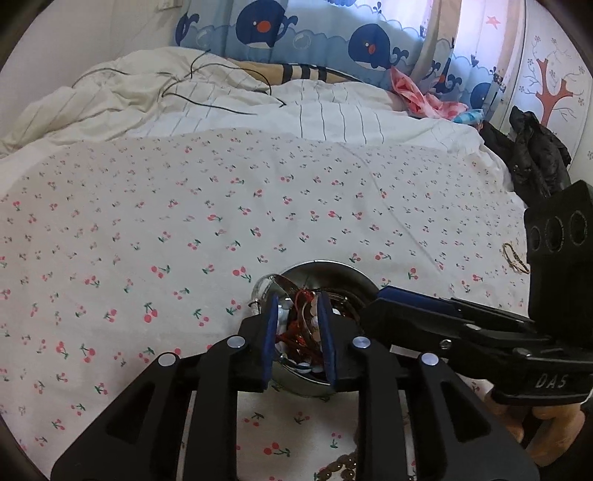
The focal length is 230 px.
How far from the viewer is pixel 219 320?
0.528ft

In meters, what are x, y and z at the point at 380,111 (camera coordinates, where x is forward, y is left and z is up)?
(0.561, -0.252, 0.385)

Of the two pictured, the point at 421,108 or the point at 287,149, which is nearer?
the point at 287,149

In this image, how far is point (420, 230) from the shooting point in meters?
0.288

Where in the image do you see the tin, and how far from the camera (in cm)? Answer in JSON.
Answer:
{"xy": [326, 268], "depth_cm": 17.8}

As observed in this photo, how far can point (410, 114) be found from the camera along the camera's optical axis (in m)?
0.692

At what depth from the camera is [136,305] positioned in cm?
15.2

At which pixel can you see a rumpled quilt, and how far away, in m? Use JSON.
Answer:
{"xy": [148, 93], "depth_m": 0.417}

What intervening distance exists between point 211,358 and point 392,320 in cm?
7.2

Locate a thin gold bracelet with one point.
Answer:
(515, 259)

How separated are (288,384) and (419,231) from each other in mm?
260

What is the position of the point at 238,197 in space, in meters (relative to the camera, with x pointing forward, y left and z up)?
(0.270, 0.069, 0.055)

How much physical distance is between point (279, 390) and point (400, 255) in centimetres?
19.1

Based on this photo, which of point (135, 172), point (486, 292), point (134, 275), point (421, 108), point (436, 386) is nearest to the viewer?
point (436, 386)

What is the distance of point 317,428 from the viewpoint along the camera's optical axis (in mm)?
120

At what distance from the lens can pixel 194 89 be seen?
1.602 ft

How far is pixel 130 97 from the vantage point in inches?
15.53

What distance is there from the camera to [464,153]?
1.829ft

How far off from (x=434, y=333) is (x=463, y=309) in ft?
0.222

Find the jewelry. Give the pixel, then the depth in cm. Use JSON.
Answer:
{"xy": [300, 329], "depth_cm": 14.0}

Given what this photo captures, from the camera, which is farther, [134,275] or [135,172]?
[135,172]
